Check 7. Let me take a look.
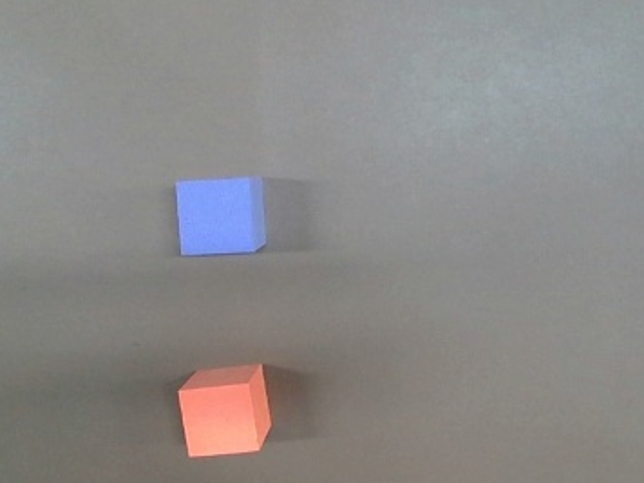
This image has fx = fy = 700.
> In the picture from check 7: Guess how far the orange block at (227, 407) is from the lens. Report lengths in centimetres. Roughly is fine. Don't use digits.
fifty-eight centimetres
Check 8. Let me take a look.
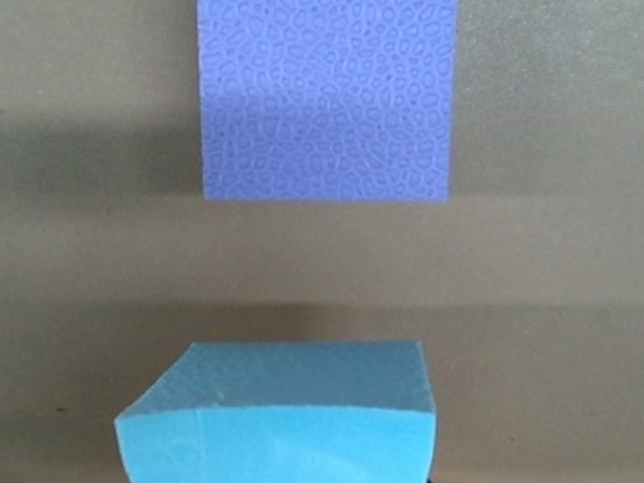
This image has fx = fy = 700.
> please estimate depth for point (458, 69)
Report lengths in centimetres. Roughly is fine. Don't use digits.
twenty-two centimetres
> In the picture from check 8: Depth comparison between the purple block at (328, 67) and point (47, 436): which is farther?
point (47, 436)
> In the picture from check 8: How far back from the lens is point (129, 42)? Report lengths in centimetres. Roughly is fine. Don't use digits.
twenty-two centimetres
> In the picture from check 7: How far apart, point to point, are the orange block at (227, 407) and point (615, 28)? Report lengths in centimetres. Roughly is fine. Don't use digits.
forty-five centimetres
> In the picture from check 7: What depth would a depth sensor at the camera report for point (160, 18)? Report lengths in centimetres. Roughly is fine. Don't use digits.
sixty-one centimetres
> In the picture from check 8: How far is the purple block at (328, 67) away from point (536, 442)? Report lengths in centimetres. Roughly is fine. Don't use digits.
seventeen centimetres
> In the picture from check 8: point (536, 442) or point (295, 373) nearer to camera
point (295, 373)
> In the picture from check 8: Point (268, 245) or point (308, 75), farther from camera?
point (268, 245)
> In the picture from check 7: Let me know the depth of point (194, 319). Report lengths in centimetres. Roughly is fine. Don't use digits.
sixty-five centimetres
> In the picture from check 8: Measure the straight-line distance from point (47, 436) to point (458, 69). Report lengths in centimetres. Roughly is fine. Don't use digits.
twenty centimetres
